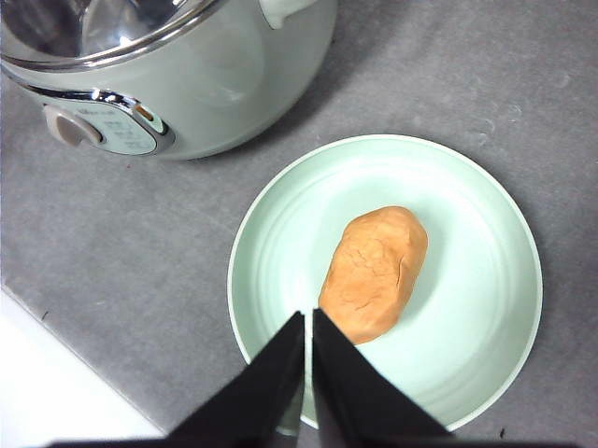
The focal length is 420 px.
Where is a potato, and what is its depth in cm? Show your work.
Pixel: (378, 256)
Endpoints: (333, 258), (412, 288)
Size in the image = √((412 − 333)² + (288 − 258)²) = 85 px
True size ≈ 5.1 cm
Depth = focal length × true size / size in the image = 420 × 5.1 / 85 = 25.2 cm
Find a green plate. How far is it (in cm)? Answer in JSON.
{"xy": [458, 345], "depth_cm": 27.0}
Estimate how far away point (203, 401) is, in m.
0.302
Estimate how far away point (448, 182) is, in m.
0.296
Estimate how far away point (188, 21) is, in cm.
22.9
